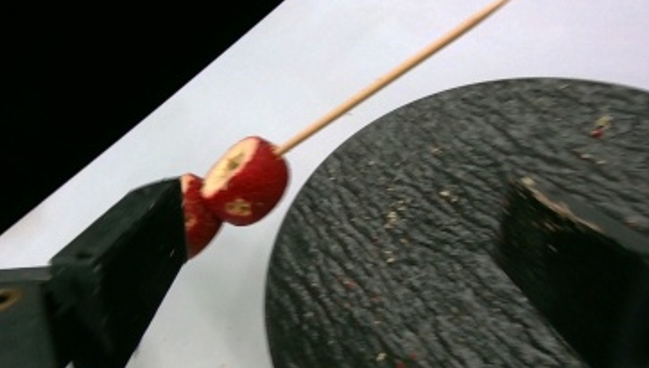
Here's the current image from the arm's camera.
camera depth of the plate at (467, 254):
181 mm
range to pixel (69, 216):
388 mm
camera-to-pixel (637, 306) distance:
63 mm
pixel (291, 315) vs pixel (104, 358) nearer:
Pixel (104, 358)
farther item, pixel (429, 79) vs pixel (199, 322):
Pixel (429, 79)
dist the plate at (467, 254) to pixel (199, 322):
155 mm
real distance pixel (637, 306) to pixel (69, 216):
450 mm
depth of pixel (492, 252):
178 mm
